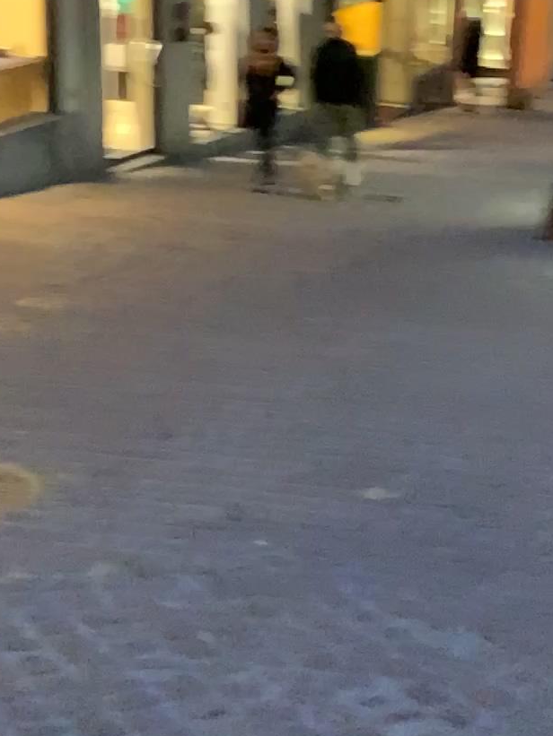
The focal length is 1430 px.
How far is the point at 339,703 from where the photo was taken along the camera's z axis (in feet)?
9.23

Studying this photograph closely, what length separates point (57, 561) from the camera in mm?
3524

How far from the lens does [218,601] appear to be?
328cm

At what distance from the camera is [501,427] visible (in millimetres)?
4769

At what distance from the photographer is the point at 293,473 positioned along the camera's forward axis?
421cm

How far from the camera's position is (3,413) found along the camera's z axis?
492 cm
